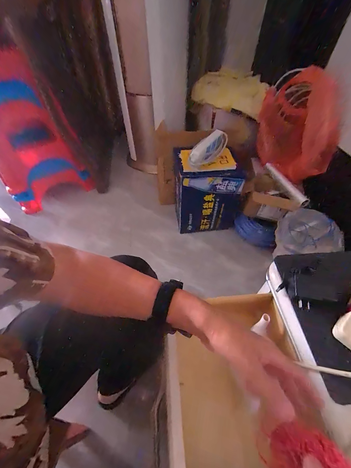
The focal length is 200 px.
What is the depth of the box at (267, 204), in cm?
85.0
